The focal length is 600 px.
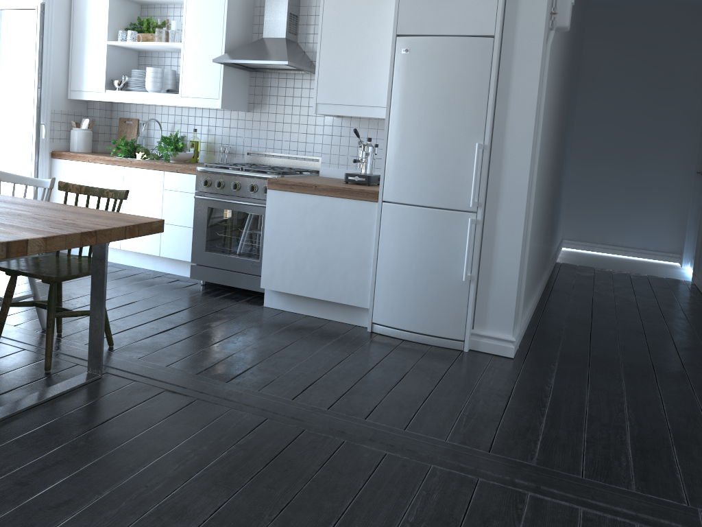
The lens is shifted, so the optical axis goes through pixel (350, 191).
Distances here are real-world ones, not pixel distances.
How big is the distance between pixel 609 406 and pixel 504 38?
2.00 m

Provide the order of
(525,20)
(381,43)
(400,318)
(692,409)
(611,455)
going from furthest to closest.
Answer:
(381,43) > (400,318) > (525,20) > (692,409) > (611,455)

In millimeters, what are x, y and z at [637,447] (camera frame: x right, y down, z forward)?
(1182, 1057, 2493)

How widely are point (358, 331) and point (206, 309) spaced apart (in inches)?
39.9

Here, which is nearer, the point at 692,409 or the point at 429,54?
the point at 692,409

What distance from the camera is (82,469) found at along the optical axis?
2020 mm

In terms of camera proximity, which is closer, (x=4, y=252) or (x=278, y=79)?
(x=4, y=252)

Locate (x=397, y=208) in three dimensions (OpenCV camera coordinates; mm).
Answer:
(277, 105, 3619)

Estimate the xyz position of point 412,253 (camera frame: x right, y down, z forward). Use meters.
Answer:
(0.36, 0.37, 3.59)

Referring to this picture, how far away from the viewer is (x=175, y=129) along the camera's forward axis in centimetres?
526

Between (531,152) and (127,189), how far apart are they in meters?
3.17

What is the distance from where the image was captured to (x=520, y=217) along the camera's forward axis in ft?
11.2

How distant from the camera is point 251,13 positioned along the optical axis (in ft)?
16.0

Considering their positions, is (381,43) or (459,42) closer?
(459,42)

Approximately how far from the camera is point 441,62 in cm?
347

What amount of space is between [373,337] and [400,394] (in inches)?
31.5

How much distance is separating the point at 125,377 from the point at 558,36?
3449 millimetres

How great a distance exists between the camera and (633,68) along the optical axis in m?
7.51

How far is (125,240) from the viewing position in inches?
192

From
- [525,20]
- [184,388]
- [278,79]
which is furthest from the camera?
[278,79]

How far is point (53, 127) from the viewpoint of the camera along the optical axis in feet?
16.9

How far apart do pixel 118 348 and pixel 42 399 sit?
0.66m

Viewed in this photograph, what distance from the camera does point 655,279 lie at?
20.4 ft
